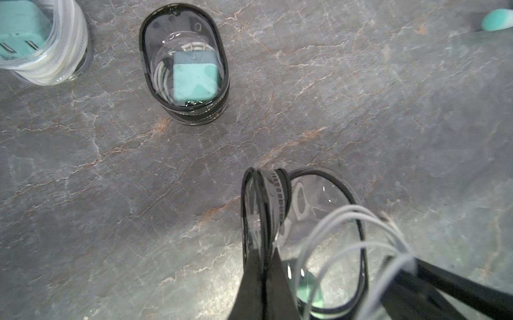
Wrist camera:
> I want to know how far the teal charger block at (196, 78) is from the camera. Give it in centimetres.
16.9 centimetres
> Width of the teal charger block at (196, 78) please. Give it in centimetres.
4.3 centimetres
